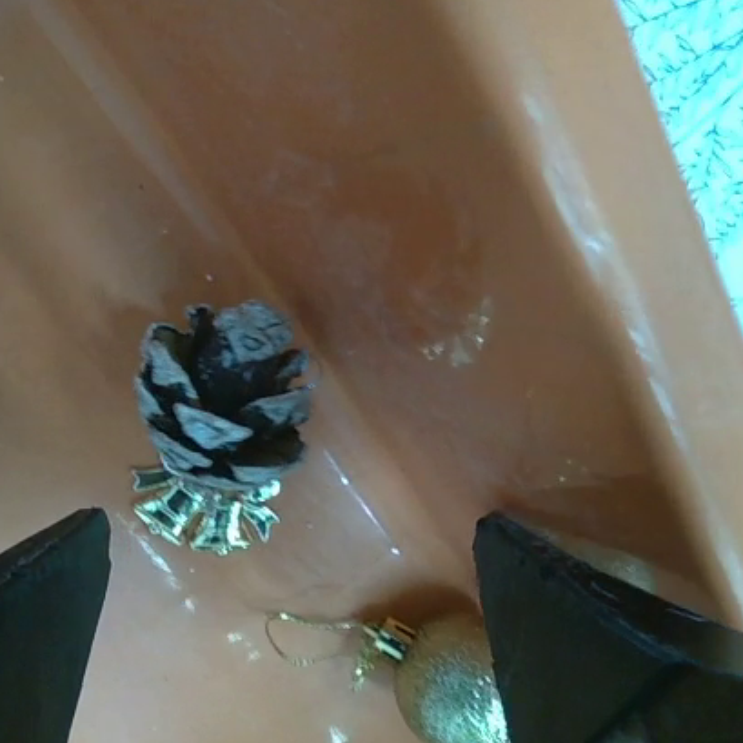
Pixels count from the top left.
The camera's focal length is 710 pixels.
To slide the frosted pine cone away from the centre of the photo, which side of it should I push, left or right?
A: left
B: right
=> B
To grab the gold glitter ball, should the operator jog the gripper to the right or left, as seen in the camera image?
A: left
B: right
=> B
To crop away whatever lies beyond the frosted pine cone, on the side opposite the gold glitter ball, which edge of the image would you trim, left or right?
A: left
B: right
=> A
